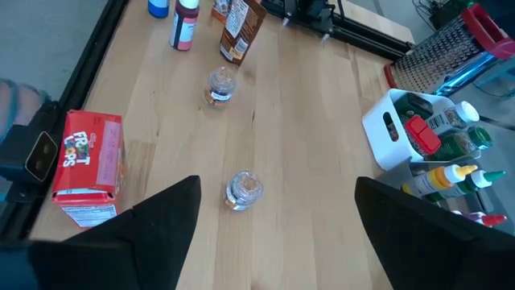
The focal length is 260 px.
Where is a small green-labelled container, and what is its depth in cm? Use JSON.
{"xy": [471, 140], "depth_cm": 47.1}
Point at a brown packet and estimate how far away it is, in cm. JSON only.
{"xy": [247, 12], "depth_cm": 39.5}
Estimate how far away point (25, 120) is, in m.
0.286
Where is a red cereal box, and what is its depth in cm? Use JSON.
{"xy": [88, 184], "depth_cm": 18.8}
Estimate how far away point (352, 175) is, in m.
0.457
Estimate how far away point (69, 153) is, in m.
0.192
